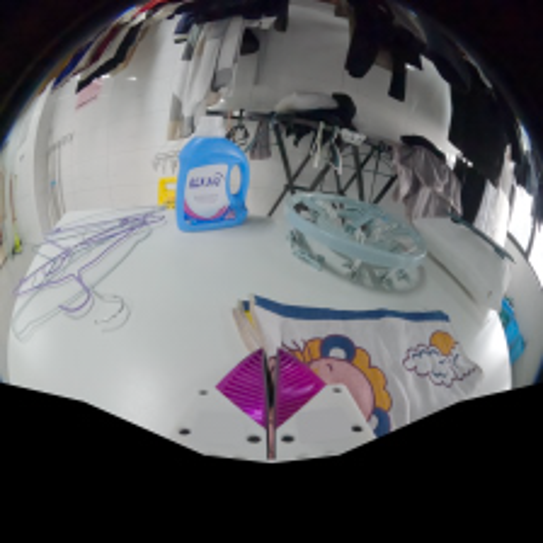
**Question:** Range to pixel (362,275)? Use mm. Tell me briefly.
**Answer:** In this image, the depth of pixel (362,275) is roughly 355 mm.

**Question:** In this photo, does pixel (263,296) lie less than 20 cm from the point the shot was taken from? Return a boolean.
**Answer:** false

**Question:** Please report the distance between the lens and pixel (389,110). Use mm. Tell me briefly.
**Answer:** The z-distance from the camera to pixel (389,110) is 1058 mm.

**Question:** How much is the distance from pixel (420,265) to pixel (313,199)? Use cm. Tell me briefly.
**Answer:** distance from pixel (420,265) to pixel (313,199) is roughly 31.7 cm

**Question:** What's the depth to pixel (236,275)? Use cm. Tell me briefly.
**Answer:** Seen from the camera, pixel (236,275) lies at a depth of 30.8 cm.

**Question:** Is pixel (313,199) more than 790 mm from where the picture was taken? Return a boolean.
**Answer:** false

